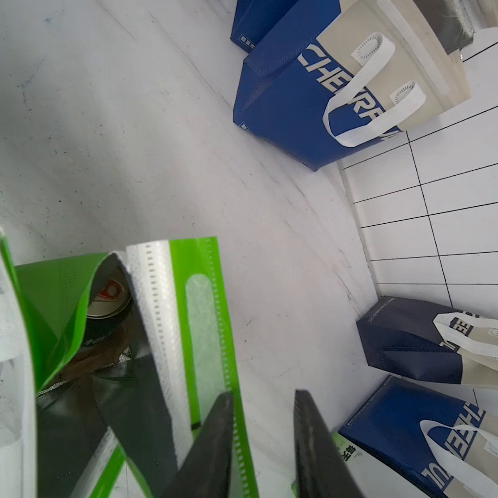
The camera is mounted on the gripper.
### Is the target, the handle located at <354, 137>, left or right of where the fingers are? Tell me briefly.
Confirmed: right.

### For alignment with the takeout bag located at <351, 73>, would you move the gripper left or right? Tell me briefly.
Going by the photo, right.

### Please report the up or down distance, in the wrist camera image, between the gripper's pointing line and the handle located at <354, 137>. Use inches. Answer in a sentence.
Shift 1.6 inches up to line up.

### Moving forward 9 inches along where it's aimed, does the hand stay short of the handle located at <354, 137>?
Yes.

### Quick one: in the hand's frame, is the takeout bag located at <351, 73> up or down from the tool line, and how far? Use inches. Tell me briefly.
Around 4.5 inches up, I think.

